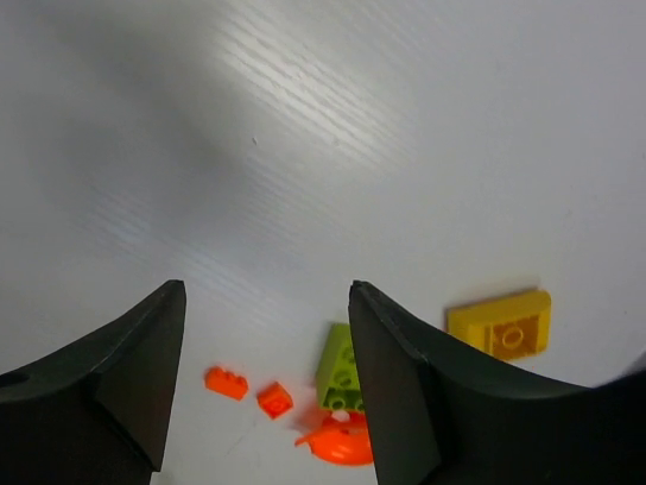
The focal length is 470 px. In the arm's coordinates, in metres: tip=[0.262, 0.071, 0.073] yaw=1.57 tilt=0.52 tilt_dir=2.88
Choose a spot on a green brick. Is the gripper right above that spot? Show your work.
Green brick: pixel (339, 389)
Going straight down, the gripper lands at: (240, 200)
Error right in the picture ≈ 0.053 m
Error up in the picture ≈ -0.112 m
Picture right, in the arm's axes = (cos(yaw), sin(yaw)) = (cos(1.57), sin(1.57)) = (0.001, 1.000)
Picture up, in the arm's axes = (-sin(yaw), cos(yaw)) = (-1.000, 0.001)
Move = error right · picture right + error up · picture up = 0.053 · (0.001, 1.000) + (-0.112) · (-1.000, 0.001) = (0.112, 0.053) m
New position = tip + move = (0.262, 0.071) + (0.112, 0.053) = (0.374, 0.124) m
Distance to move = √(0.112² + 0.053²) = 0.124 m
Lined up (within 0.02 m)? 0.124 ≥ 0.02, so no
